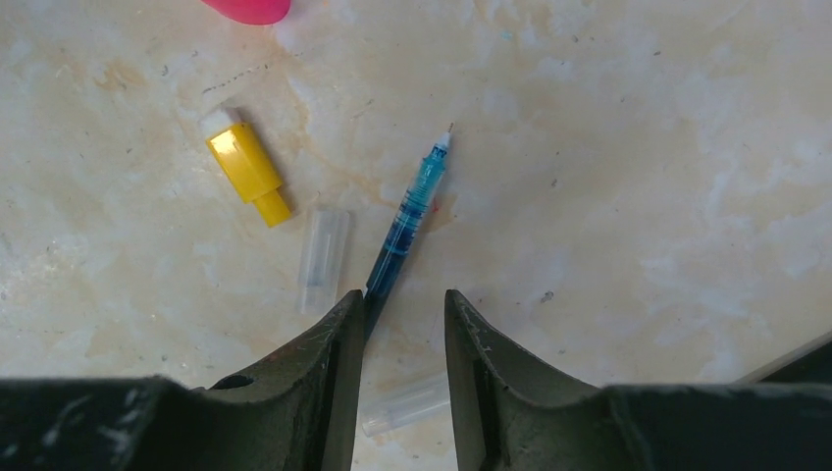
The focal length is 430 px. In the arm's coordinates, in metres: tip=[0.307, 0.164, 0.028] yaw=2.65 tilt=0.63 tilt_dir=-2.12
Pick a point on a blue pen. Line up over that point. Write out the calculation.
Blue pen: pixel (420, 193)
Spot straight below the gripper: (403, 283)
Gap right in the picture ~ 0.005 m
Gap up in the picture ~ 0.035 m
Picture right, in the arm's axes = (cos(yaw), sin(yaw)) = (cos(2.65), sin(2.65)) = (-0.882, 0.472)
Picture up, in the arm's axes = (-sin(yaw), cos(yaw)) = (-0.472, -0.882)
Move = gap right * picture right + gap up * picture up = 0.005 * (-0.882, 0.472) + 0.035 * (-0.472, -0.882) = (-0.021, -0.029) m
Target = tip + move = (0.307, 0.164) + (-0.021, -0.029) = (0.286, 0.135) m
Length of the move = sqrt((-0.021)**2 + (-0.029)**2) = 0.036 m
Lined up before moving (within 0.02 m)? 0.036 >= 0.02, so no
